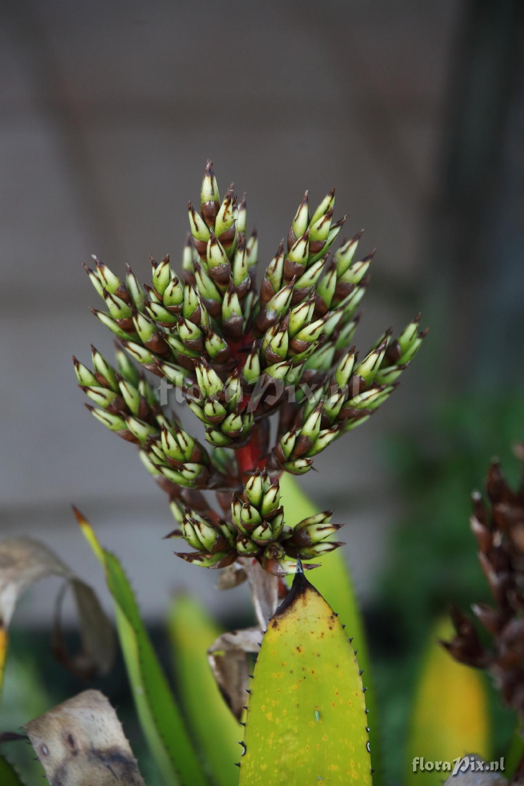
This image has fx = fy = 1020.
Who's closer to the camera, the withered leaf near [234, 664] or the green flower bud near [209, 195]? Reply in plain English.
The nearer one is the green flower bud.

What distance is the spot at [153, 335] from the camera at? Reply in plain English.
Maybe 13.0 inches.

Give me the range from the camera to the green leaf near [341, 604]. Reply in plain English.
Roughly 15.8 inches from the viewpoint.

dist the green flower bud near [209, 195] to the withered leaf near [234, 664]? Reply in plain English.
About 7.0 inches, straight-line.

